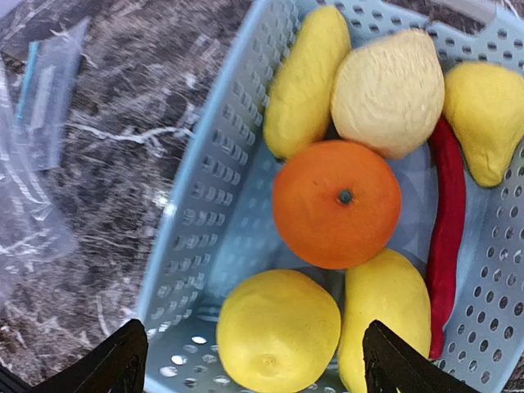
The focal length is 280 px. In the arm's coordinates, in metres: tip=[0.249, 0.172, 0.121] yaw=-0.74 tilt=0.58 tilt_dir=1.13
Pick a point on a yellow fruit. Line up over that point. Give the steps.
Yellow fruit: pixel (279, 322)
Spot straight below the gripper: (271, 307)
Gap right in the image: about 0.005 m
Gap up in the image: about -0.008 m
Image right, in the arm's axes = (cos(yaw), sin(yaw)) = (cos(-0.74), sin(-0.74)) = (0.738, -0.674)
Image up, in the arm's axes = (-sin(yaw), cos(yaw)) = (0.674, 0.738)
Move = gap right * image right + gap up * image up = 0.005 * (0.738, -0.674) + (-0.008) * (0.674, 0.738) = (-0.002, -0.009) m
New position = tip + move = (0.249, 0.172) + (-0.002, -0.009) = (0.247, 0.163) m
Distance to move = sqrt((-0.002)^2 + (-0.009)^2) = 0.009 m
Already lined up (within 0.02 m)? 0.009 < 0.02, so yes
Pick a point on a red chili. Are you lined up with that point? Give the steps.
Red chili: pixel (446, 237)
Spot straight below the gripper: (271, 307)
Gap right in the image: about 0.117 m
Gap up in the image: about 0.030 m
Image right, in the arm's axes = (cos(yaw), sin(yaw)) = (cos(-0.74), sin(-0.74)) = (0.738, -0.674)
Image up, in the arm's axes = (-sin(yaw), cos(yaw)) = (0.674, 0.738)
Move = gap right * image right + gap up * image up = 0.117 * (0.738, -0.674) + 0.030 * (0.674, 0.738) = (0.107, -0.057) m
New position = tip + move = (0.249, 0.172) + (0.107, -0.057) = (0.356, 0.115) m
Distance to move = sqrt(0.107^2 + (-0.057)^2) = 0.121 m
Lined up (within 0.02 m)? 0.121 >= 0.02, so no
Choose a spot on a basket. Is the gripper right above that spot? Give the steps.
Basket: pixel (219, 239)
Spot straight below the gripper: (271, 307)
Gap right in the image: about -0.045 m
Gap up in the image: about 0.032 m
Image right, in the arm's axes = (cos(yaw), sin(yaw)) = (cos(-0.74), sin(-0.74)) = (0.738, -0.674)
Image up, in the arm's axes = (-sin(yaw), cos(yaw)) = (0.674, 0.738)
Move = gap right * image right + gap up * image up = -0.045 * (0.738, -0.674) + 0.032 * (0.674, 0.738) = (-0.012, 0.054) m
New position = tip + move = (0.249, 0.172) + (-0.012, 0.054) = (0.237, 0.226) m
Distance to move = sqrt((-0.012)^2 + 0.054^2) = 0.055 m
Lined up (within 0.02 m)? 0.055 >= 0.02, so no
